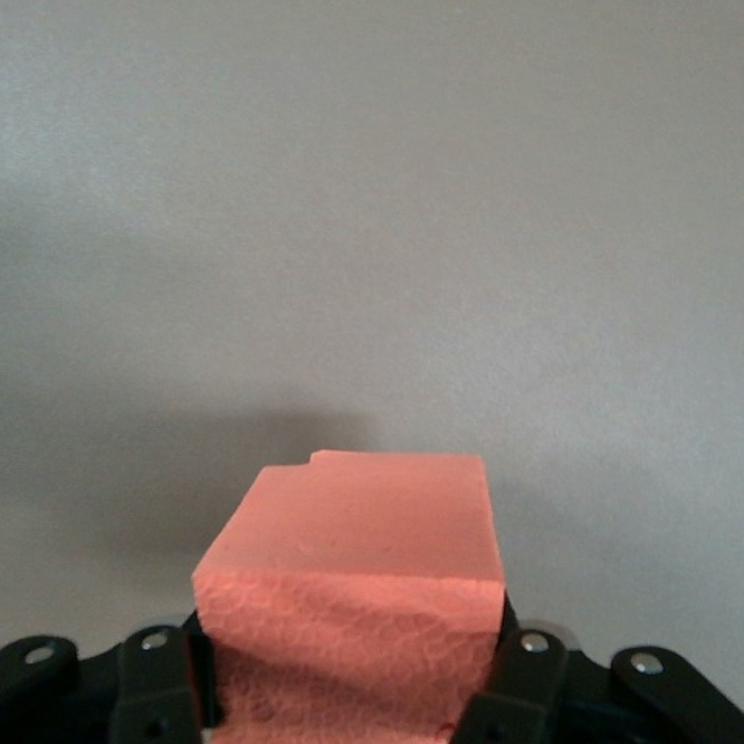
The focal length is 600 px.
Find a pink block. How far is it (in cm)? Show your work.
Location: (352, 580)
Opposite edges: (196, 597), (502, 597)
Size in pixels = 502 − 196 = 306 px
Physical size ≈ 5.9 cm
Distance = focal length × physical size ÷ size in pixels = 600 × 5.9 ÷ 306 = 11.6 cm
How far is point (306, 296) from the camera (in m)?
0.223
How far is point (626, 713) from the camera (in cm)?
10.2
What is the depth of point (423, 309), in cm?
23.1
